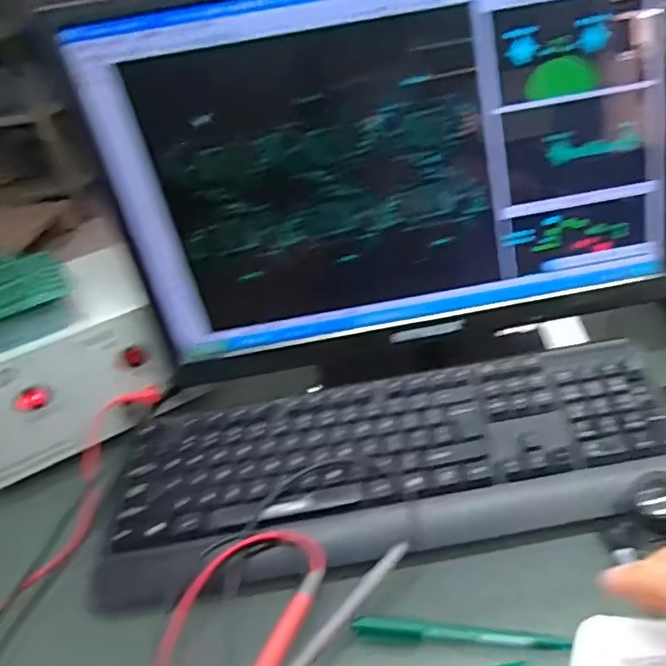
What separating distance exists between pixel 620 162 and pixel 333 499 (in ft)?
1.117

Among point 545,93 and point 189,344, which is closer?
point 545,93

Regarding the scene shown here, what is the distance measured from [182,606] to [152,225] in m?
0.279

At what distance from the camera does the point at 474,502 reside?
447mm

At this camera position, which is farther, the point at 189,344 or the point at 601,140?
the point at 189,344

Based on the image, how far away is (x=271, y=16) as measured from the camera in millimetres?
464

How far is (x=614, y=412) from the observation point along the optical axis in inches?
18.32

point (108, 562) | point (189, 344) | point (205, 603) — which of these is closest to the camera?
point (205, 603)

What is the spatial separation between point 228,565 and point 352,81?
0.360 meters

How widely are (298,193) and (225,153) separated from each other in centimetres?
6.0

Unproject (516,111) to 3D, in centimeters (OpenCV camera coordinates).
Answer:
(13.8, -16.7, 46.3)

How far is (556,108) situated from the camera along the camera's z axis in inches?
18.04

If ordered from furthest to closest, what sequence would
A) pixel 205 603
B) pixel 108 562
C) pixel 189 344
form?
1. pixel 189 344
2. pixel 108 562
3. pixel 205 603

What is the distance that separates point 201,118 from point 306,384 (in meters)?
0.275

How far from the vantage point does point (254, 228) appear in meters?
0.522

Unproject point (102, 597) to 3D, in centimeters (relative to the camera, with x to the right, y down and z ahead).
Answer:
(-15.6, 18.4, 48.4)

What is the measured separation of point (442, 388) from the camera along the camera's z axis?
0.528 m

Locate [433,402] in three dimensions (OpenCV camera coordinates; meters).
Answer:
(0.084, 0.057, 0.519)

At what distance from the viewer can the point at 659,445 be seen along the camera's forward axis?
440mm

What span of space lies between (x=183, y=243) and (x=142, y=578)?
9.75 inches

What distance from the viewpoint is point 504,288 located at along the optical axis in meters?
0.534

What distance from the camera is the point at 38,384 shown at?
23.41 inches

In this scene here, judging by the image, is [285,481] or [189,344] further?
[189,344]
